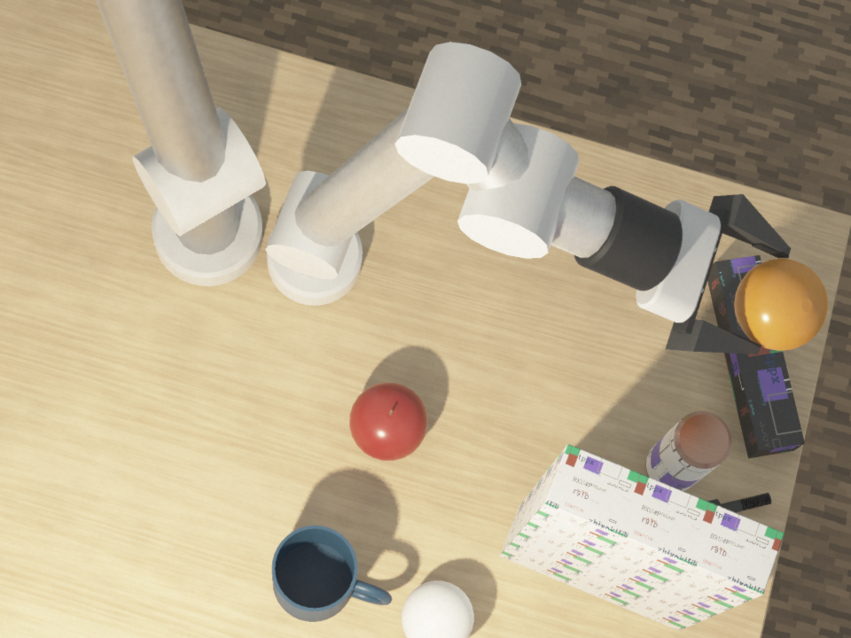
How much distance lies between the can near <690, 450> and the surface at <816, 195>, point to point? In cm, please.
130cm
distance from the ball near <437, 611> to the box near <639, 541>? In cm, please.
27cm
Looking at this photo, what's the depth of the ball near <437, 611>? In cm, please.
152cm
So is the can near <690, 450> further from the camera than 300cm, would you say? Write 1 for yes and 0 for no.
0
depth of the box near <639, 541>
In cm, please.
132cm
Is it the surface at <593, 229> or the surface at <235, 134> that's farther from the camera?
the surface at <235, 134>
